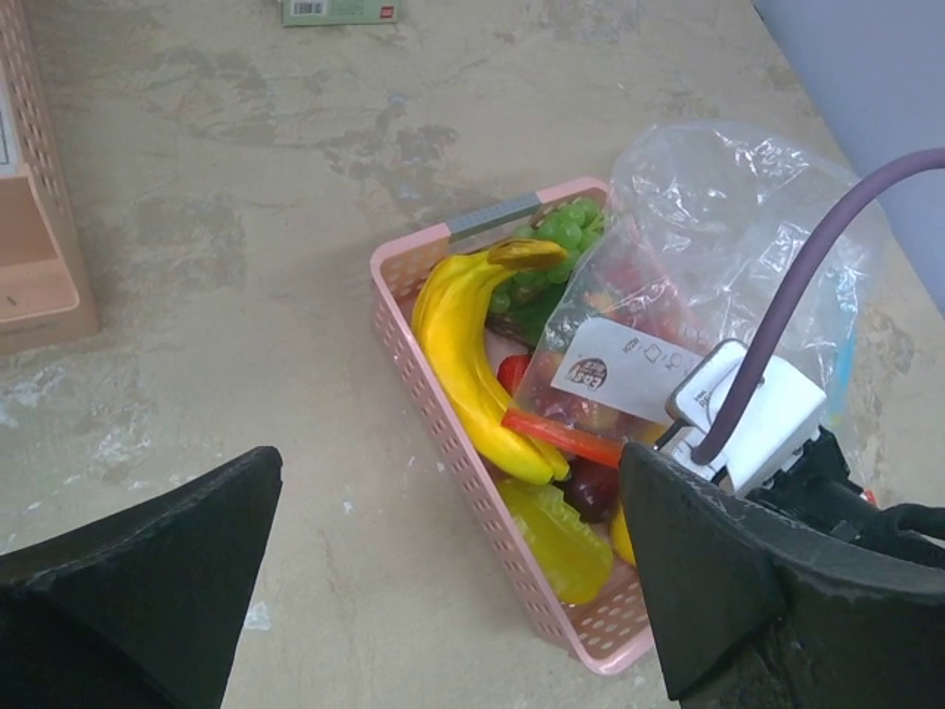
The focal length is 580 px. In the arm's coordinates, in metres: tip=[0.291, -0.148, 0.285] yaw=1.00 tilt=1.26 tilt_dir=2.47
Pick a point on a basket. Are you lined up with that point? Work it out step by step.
Basket: at (606, 634)
Spot straight below the gripper: (348, 550)
Error right in the image ≈ 0.155 m
Error up in the image ≈ -0.051 m
Image right, in the arm's axes = (cos(yaw), sin(yaw)) = (cos(1.00), sin(1.00)) = (0.540, 0.841)
Image up, in the arm's axes = (-sin(yaw), cos(yaw)) = (-0.841, 0.540)
Move = error right * image right + error up * image up = 0.155 * (0.540, 0.841) + (-0.051) * (-0.841, 0.540) = (0.127, 0.103) m
Goal = tip + move = (0.291, -0.148) + (0.127, 0.103) = (0.418, -0.045) m
Distance to move = sqrt(0.127^2 + 0.103^2) = 0.164 m
Lined up (within 0.02 m)? 0.164 >= 0.02, so no
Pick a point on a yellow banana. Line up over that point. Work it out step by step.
Yellow banana: at (451, 306)
Spot straight below the gripper: (348, 550)
Error right in the image ≈ 0.049 m
Error up in the image ≈ 0.153 m
Image right, in the arm's axes = (cos(yaw), sin(yaw)) = (cos(1.00), sin(1.00)) = (0.540, 0.841)
Image up, in the arm's axes = (-sin(yaw), cos(yaw)) = (-0.841, 0.540)
Move = error right * image right + error up * image up = 0.049 * (0.540, 0.841) + 0.153 * (-0.841, 0.540) = (-0.102, 0.124) m
Goal = tip + move = (0.291, -0.148) + (-0.102, 0.124) = (0.189, -0.024) m
Distance to move = sqrt((-0.102)^2 + 0.124^2) = 0.161 m
Lined up before the move (within 0.02 m)? 0.161 >= 0.02, so no
